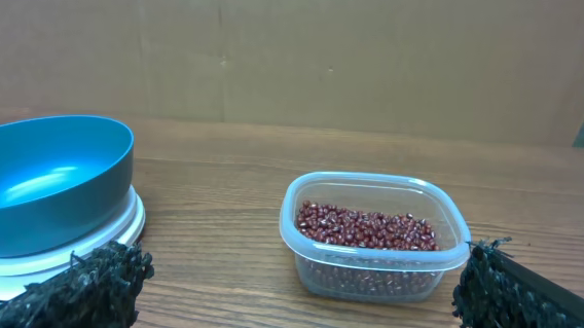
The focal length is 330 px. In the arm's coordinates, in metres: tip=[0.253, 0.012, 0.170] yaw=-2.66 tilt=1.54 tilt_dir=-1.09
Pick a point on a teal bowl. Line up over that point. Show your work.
Teal bowl: pixel (56, 159)
Going straight down, the gripper lands: below the picture
Offset right in the picture ≈ -0.270 m
Offset up in the picture ≈ 0.246 m
Picture right, in the arm's axes = (cos(yaw), sin(yaw)) = (cos(-2.66), sin(-2.66)) = (-0.886, -0.463)
Picture up, in the arm's axes = (-sin(yaw), cos(yaw)) = (0.463, -0.886)
Move = offset right × picture right + offset up × picture up = -0.270 × (-0.886, -0.463) + 0.246 × (0.463, -0.886) = (0.353, -0.093) m
Target = tip + move = (0.253, 0.012) + (0.353, -0.093) = (0.606, -0.081) m
Length of the move = √(0.353² + (-0.093)²) = 0.365 m
Lined up to begin with (within 0.02 m)? 0.365 ≥ 0.02, so no
